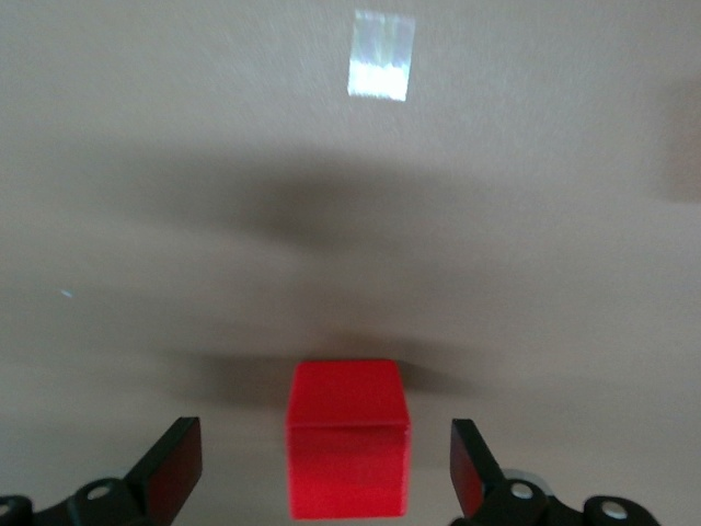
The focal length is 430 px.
### What distance separates the surface at (570,287) from the camera (m)? Roughly is fine.
Approx. 0.20 m.

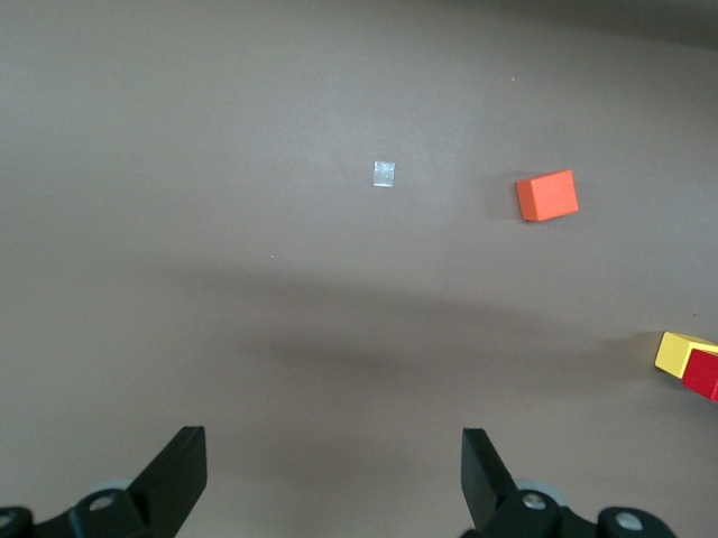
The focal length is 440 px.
### What distance separates the surface at (334,142) from the camera (m)? Roughly is fine.
Approx. 0.53 m.

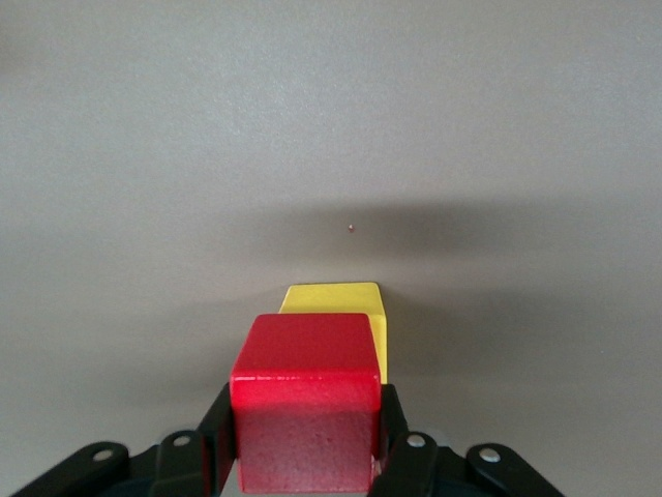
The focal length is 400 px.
### What distance separates the surface at (35,26) from the camera (m)? Roughly is fine.
Approx. 0.20 m.

